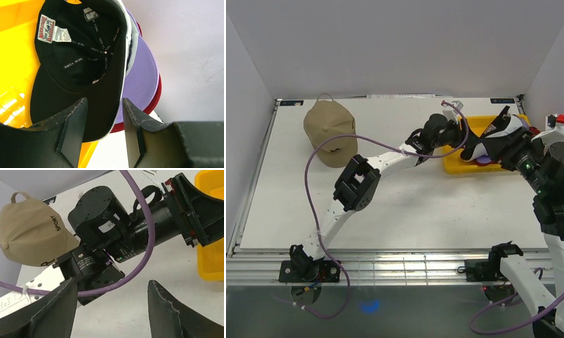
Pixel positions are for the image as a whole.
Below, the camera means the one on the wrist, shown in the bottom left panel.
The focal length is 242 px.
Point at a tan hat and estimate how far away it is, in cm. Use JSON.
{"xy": [26, 233], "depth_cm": 57.9}
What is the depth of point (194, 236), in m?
0.325
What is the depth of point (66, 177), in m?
0.915
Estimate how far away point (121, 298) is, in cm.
59.8
